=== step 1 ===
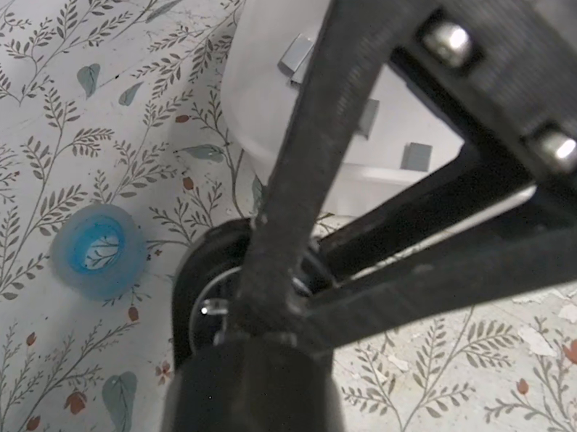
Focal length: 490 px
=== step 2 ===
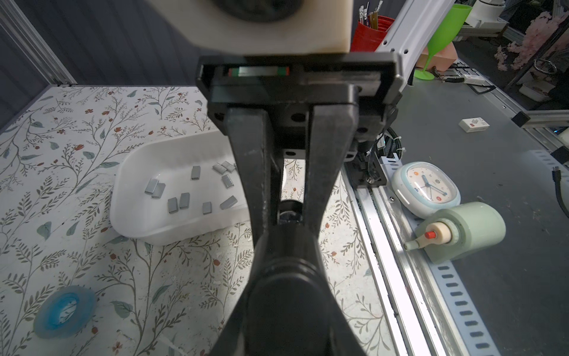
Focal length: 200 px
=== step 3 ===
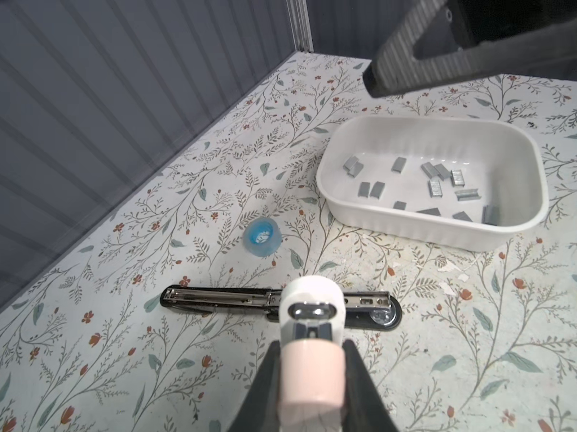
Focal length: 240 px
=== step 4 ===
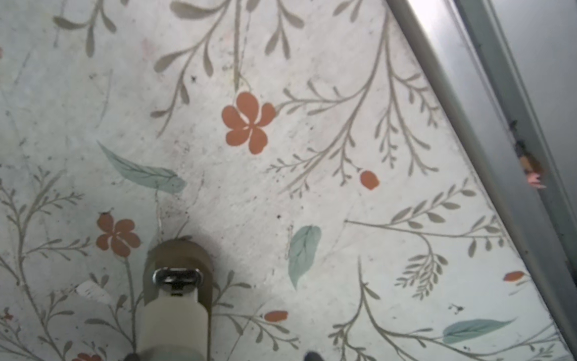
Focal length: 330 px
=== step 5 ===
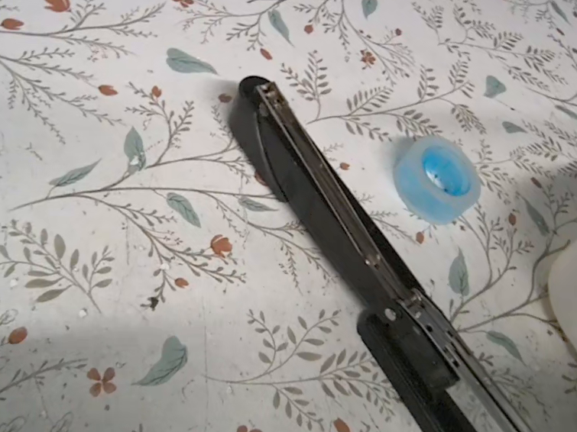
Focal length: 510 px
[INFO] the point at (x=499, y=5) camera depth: 52.3 cm
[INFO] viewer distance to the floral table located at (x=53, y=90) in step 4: 9.1 cm
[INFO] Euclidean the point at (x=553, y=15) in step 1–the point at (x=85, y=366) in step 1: 26.7 cm
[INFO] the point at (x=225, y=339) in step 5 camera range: 23.7 cm
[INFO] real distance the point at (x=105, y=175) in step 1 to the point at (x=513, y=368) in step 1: 26.1 cm
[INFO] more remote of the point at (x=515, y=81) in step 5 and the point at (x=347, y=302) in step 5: the point at (x=515, y=81) in step 5
